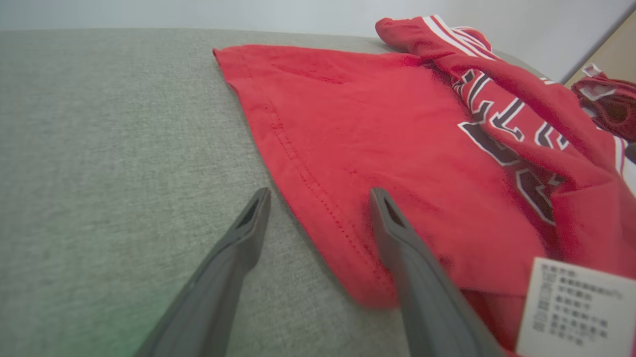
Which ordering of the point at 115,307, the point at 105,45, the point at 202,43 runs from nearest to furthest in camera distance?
the point at 115,307 < the point at 105,45 < the point at 202,43

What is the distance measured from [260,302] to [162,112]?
10.9 centimetres

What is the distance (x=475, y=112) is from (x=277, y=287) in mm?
196

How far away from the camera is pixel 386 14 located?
47.6 centimetres

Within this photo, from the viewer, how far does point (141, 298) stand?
0.241ft

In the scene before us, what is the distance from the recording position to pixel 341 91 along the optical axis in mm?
178

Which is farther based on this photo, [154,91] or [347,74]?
[347,74]

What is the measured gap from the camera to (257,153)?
12.6cm

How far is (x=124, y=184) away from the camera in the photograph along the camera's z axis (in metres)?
0.096

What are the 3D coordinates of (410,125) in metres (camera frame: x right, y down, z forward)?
(0.064, -0.036, 0.171)

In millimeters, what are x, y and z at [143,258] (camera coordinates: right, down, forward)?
(-59, 27, 80)

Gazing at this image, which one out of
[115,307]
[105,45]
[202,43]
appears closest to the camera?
[115,307]

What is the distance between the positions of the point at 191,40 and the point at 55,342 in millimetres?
208

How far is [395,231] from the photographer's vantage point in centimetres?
8.2

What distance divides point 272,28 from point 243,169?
1.261 feet

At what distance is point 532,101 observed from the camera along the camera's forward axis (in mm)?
192

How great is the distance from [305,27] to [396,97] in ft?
1.063

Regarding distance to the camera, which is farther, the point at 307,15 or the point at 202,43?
the point at 307,15

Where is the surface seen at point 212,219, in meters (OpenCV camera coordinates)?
(-0.041, 0.016, 0.096)

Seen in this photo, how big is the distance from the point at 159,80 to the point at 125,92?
2.2 centimetres

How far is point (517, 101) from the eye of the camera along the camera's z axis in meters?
0.195

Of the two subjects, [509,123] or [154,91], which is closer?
[154,91]

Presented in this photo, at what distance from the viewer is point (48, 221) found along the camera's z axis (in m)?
0.079
